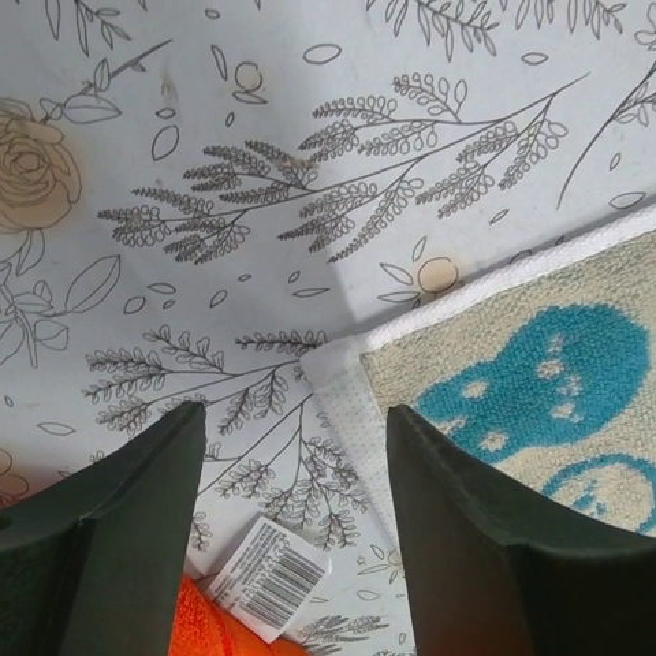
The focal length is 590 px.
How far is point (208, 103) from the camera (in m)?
0.129
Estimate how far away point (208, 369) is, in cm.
16.2
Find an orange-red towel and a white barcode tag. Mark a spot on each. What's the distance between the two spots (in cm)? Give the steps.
Orange-red towel: at (194, 629), depth ≈ 19.1 cm
White barcode tag: at (275, 570), depth ≈ 19.4 cm
Offset in the image plane ≈ 3.2 cm
Depth offset = 19.4 - 19.1 = 0.3 cm
Distance = sqrt(offset in the image plane^2 + depth offset^2) = sqrt(3.2^2 + 0.3^2) = 3.2 cm
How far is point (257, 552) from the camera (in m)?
0.193
